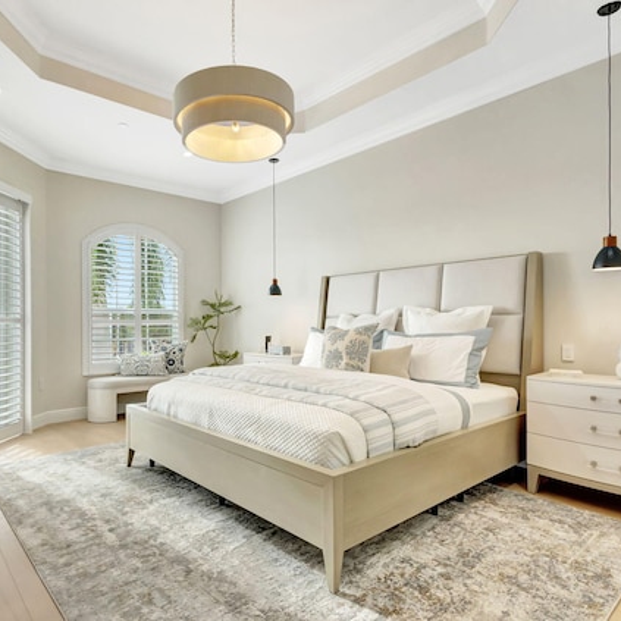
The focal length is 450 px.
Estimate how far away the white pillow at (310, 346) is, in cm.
388.5
